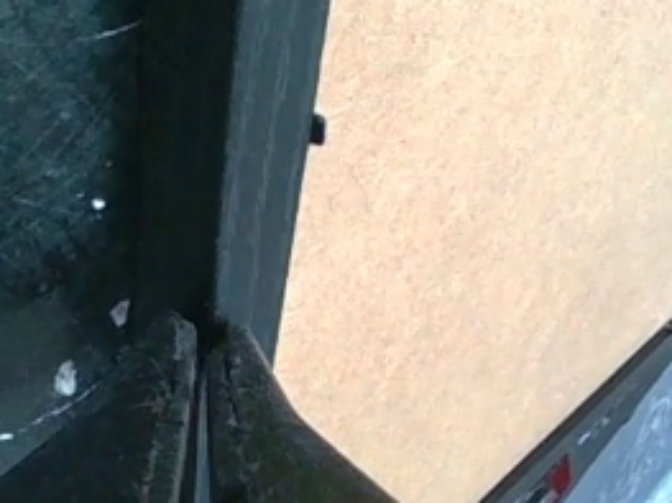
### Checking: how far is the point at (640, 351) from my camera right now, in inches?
~17.1 in

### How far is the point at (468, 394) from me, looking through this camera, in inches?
~11.3 in

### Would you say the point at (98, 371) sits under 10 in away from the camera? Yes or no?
Yes

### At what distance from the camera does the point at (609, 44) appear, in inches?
~9.1 in

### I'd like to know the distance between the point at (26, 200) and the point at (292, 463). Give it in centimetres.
~5.0 cm

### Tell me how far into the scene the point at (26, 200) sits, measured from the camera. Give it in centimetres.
~12.5 cm

